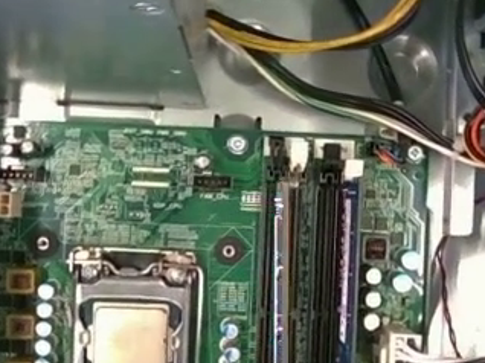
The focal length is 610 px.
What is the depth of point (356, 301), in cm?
22.9
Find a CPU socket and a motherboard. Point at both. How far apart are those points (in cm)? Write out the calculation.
CPU socket: at (141, 296), depth ~ 24.1 cm
Motherboard: at (66, 307), depth ~ 24.4 cm
Difference in the image plane ~ 3.1 cm
Depth difference = 24.4 - 24.1 = 0.3 cm
Straight-line distance = sqrt(difference in the image plane**2 + depth difference**2) = sqrt(3.1**2 + 0.3**2) = 3.1 cm
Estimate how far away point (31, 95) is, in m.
0.24
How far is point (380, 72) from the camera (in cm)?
25.9
